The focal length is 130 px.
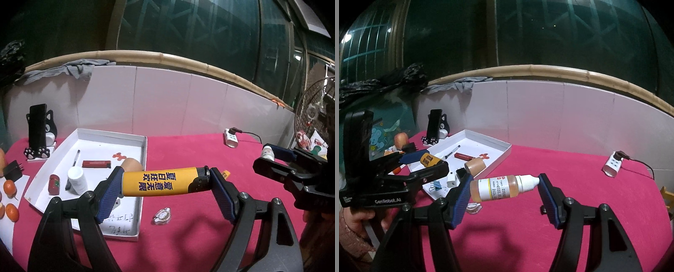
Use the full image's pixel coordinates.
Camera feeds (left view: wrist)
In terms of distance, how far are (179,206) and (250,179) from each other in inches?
10.12

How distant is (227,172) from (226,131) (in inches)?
10.95

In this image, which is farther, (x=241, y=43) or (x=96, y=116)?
(x=241, y=43)

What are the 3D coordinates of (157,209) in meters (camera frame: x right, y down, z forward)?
(-0.016, 0.149, 0.232)

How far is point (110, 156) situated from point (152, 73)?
28.5cm

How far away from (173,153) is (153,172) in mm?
302

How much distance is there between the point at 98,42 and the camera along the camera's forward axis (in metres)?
0.378

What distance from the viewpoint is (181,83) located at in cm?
42.4

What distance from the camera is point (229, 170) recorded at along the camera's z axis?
0.367 m

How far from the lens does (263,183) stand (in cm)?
31.5

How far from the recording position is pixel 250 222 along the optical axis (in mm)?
46

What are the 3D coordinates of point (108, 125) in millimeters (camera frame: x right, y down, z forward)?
(-196, -40, 409)

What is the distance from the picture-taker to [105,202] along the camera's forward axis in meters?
0.070

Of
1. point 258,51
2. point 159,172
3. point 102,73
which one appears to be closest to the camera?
point 159,172

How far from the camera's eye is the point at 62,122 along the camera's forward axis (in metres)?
0.337

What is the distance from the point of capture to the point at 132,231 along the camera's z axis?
0.586 ft
